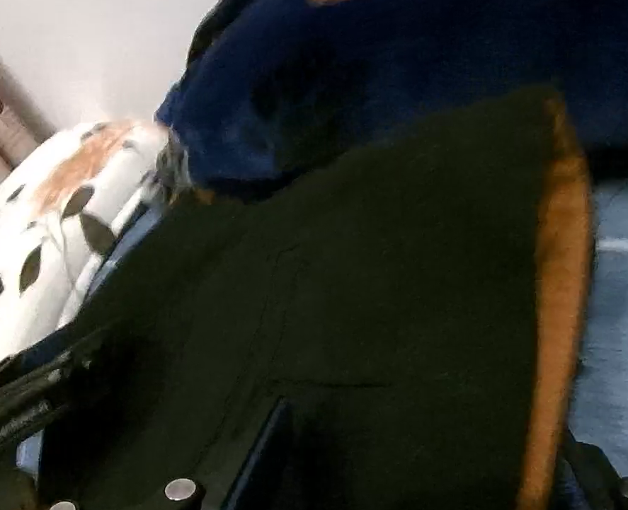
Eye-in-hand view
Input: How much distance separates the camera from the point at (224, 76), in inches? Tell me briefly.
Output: 13.3 inches.
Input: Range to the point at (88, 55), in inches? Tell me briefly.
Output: 25.4 inches from the camera.
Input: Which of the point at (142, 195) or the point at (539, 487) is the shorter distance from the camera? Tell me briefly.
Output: The point at (539, 487).
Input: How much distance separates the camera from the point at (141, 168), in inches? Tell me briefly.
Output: 21.1 inches, roughly.
